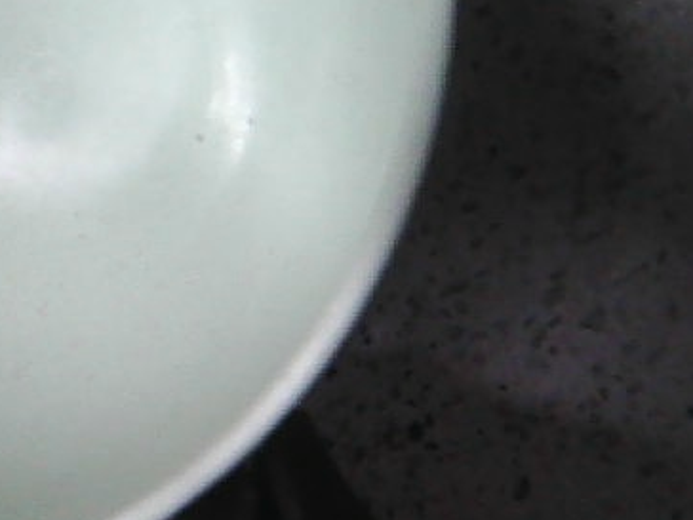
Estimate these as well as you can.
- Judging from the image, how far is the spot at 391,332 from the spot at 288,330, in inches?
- Around 1.8 in.
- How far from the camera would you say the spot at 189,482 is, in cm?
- That's 9.3 cm.
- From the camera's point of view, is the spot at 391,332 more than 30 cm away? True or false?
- False.
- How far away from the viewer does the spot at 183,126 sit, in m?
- 0.143 m.
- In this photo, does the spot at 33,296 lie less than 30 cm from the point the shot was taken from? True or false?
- True.
